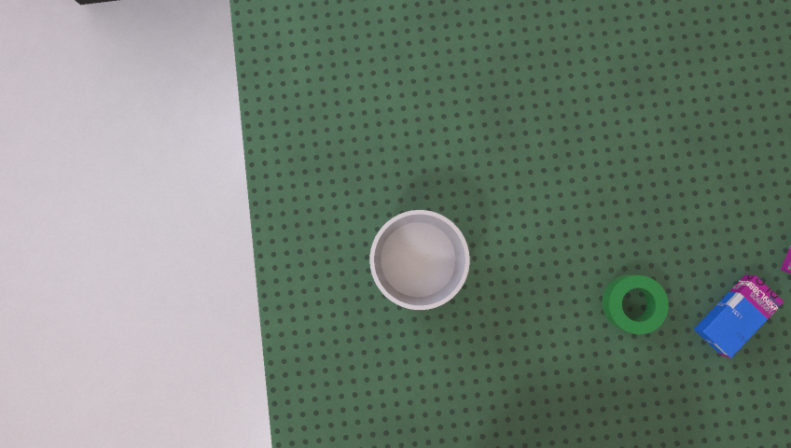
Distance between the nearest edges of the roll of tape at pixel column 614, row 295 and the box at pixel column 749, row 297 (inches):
1.5in
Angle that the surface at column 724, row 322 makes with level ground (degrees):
0°
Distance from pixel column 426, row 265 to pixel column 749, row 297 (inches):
12.1in
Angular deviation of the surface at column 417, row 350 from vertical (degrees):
90°
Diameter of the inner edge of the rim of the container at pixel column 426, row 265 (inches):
3.2in
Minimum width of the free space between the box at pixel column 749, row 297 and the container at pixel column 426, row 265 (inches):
9.2in
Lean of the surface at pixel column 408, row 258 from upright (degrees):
90°
